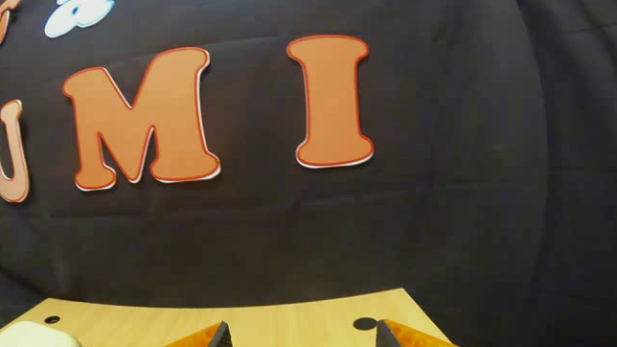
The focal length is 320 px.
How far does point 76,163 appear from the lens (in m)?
0.570

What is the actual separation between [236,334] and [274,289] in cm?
16.5

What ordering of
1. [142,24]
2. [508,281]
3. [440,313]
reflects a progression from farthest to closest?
[440,313] > [508,281] > [142,24]

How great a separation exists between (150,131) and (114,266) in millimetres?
406

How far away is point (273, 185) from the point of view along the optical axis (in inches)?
25.27

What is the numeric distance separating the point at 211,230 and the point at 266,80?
38.6 cm

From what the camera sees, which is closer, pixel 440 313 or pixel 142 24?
pixel 142 24

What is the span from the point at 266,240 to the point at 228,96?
0.363 meters

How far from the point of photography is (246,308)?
2.307 feet

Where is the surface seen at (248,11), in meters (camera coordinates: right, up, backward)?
(-0.120, 0.391, -0.556)

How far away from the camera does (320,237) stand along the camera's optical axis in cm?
68.3

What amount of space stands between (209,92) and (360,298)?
2.163 feet

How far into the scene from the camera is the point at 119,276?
2.118ft

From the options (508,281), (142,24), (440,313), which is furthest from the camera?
(440,313)

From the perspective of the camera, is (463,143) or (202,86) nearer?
(202,86)

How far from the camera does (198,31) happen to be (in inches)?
21.72

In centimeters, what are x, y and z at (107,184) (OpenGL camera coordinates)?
(-45.4, -2.2, -59.0)

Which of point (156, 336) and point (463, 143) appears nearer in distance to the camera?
point (156, 336)

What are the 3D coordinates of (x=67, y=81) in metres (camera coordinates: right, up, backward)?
(-0.556, 0.257, -0.523)

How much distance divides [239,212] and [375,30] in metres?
0.544

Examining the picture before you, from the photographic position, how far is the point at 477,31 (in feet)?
1.983

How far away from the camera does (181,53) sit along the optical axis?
0.554m

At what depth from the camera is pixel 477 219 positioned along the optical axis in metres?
0.713
